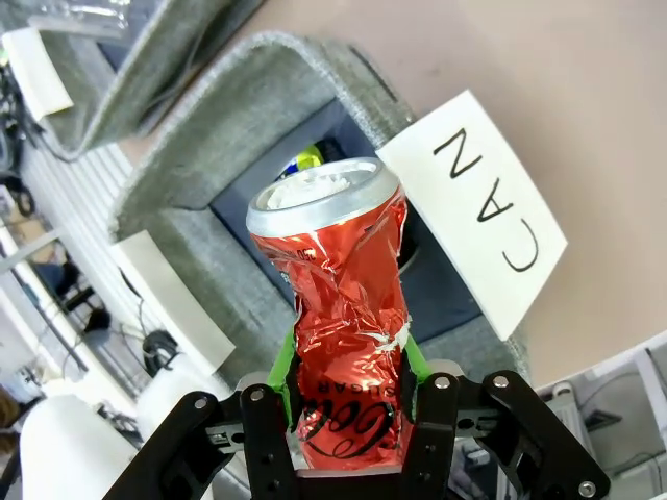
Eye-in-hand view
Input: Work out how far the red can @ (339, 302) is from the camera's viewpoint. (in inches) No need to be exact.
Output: About 5 inches
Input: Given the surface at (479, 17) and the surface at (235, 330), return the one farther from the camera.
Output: The surface at (235, 330)
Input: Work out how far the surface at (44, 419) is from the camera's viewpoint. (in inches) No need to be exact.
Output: About 10 inches
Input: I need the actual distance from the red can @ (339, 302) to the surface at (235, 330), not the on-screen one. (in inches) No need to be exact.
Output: About 9 inches
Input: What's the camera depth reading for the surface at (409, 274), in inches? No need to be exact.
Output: About 12 inches
